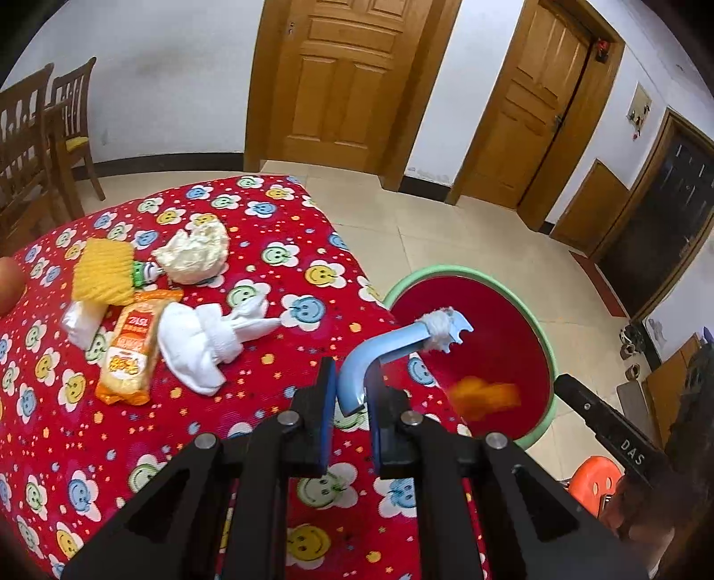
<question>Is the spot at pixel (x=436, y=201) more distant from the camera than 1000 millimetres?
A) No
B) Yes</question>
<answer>B)</answer>
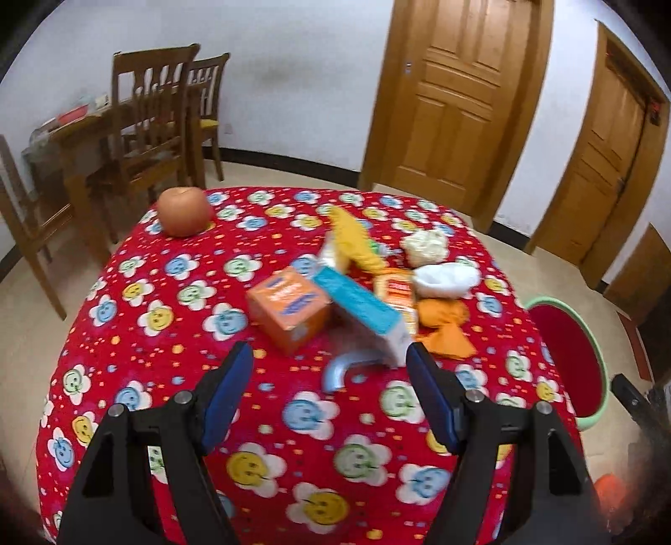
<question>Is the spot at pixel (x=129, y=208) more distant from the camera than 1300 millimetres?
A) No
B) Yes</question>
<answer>A)</answer>
